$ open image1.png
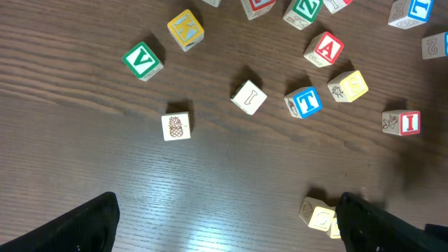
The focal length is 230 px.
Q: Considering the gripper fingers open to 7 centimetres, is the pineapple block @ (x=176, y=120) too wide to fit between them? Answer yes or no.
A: No
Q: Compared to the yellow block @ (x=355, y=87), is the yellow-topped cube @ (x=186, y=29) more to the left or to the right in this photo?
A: Left
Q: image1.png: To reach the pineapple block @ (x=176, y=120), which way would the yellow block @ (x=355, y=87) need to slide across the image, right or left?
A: Left
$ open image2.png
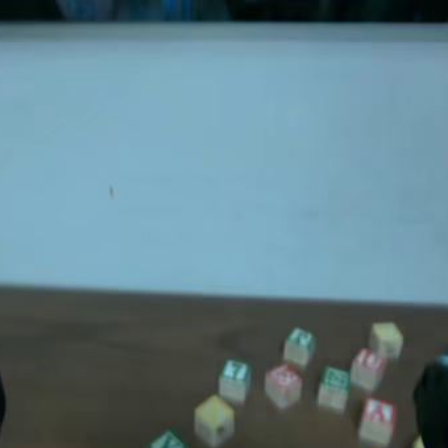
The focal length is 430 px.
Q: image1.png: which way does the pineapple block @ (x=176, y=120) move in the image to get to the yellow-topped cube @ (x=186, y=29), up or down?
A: Up
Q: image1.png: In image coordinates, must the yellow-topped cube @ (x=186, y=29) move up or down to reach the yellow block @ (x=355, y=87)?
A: Down
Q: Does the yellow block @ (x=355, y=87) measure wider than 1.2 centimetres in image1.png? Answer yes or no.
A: Yes
